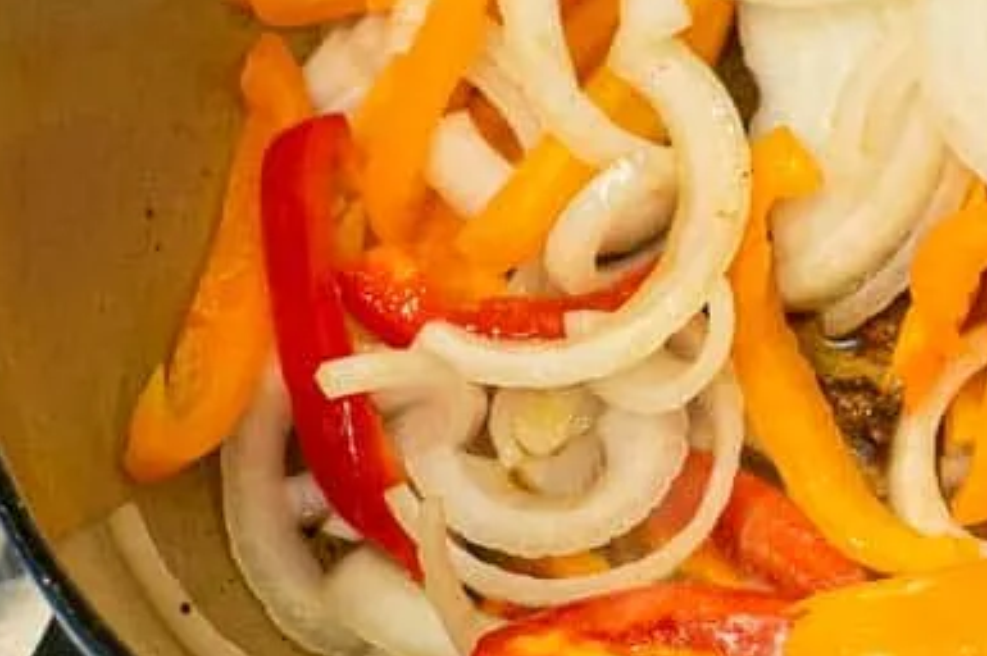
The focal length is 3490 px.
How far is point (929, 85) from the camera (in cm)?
57.1
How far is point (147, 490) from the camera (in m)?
0.54
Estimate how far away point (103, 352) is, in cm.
54.9
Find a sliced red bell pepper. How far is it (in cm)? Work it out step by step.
Pixel: (324, 326)
Edges: (288, 131), (401, 562)
Span in the image = √((401 − 288)² + (562 − 131)²) = 446 px
Real span ≈ 7.1 cm
Distance = focal length × real span ÷ span in the image = 3490 × 7.1 ÷ 446 = 55.6 cm
